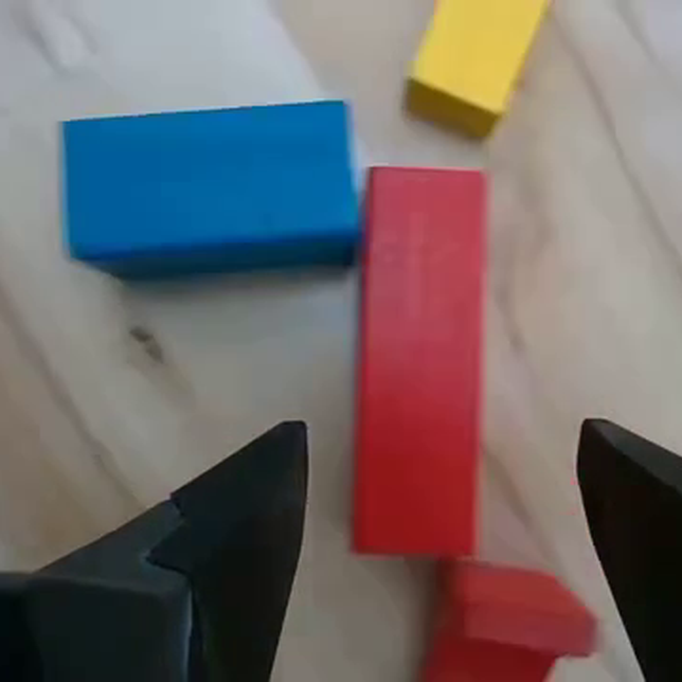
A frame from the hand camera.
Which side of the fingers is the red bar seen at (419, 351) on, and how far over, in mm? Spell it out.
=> two millimetres left
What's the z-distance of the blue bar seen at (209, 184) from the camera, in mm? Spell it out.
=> one hundred twenty-seven millimetres
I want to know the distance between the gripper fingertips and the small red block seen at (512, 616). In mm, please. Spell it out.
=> forty-four millimetres
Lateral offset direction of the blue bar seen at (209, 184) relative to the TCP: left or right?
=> left
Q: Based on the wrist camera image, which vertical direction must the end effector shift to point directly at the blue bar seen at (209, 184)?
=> up
